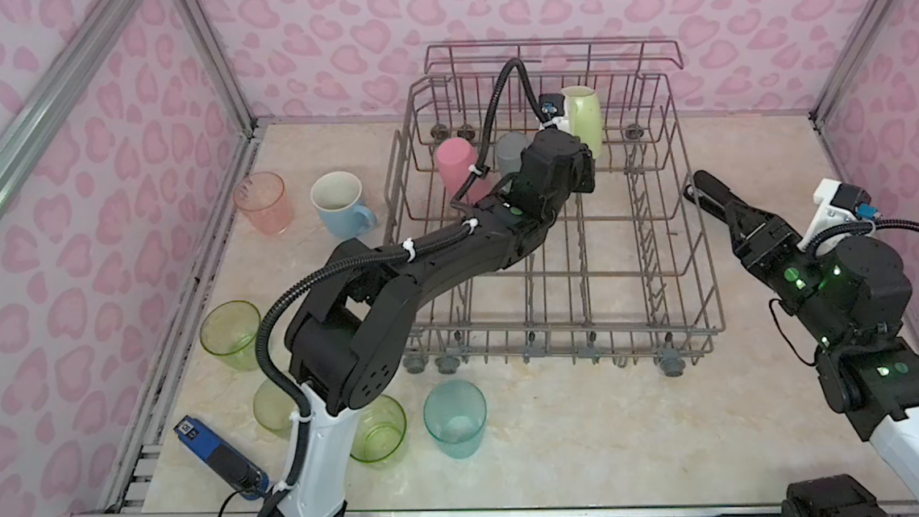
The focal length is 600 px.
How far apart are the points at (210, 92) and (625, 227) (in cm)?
82.2
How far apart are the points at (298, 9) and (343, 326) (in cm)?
70.6
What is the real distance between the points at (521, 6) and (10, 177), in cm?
76.9
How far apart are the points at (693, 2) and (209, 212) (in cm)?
96.9
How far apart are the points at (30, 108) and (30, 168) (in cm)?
7.8
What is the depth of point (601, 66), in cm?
118.7
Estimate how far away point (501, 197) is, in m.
0.746
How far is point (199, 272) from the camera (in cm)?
106.0
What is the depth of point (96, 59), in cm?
77.6
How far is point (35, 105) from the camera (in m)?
0.699
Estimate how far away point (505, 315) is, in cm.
94.2
